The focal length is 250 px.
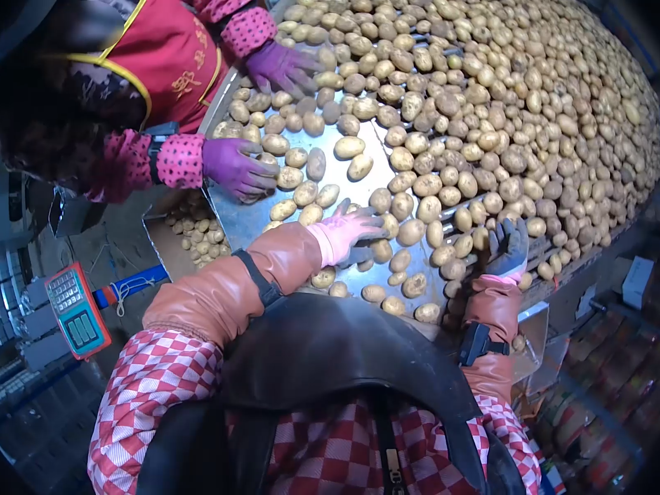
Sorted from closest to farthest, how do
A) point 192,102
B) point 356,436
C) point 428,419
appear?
point 356,436 < point 428,419 < point 192,102

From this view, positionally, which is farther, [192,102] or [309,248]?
[192,102]

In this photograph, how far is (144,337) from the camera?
210 mm

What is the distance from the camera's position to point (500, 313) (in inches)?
13.67

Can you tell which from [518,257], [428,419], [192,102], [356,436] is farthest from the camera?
[192,102]

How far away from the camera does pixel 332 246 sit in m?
0.417

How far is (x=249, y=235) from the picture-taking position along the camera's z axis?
561mm

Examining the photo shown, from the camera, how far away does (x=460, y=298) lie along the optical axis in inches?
20.48

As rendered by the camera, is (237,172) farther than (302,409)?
Yes

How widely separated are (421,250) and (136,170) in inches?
23.58

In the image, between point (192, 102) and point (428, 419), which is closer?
point (428, 419)

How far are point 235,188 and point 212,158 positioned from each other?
79 mm

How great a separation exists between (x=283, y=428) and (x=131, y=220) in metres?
1.952

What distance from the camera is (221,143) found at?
40.2cm

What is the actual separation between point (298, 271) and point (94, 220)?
233.2cm

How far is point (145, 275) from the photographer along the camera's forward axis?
74.9 centimetres

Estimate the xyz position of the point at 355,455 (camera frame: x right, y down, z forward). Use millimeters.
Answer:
(16, 124, 112)

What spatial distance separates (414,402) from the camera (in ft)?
0.532

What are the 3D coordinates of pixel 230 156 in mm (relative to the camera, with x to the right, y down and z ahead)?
(-174, -161, 404)

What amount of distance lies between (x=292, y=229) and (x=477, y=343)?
354 millimetres

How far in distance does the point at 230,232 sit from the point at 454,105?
582 millimetres

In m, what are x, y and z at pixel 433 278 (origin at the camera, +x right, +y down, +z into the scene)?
(0.242, 0.072, 0.556)

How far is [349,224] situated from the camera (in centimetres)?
43.7
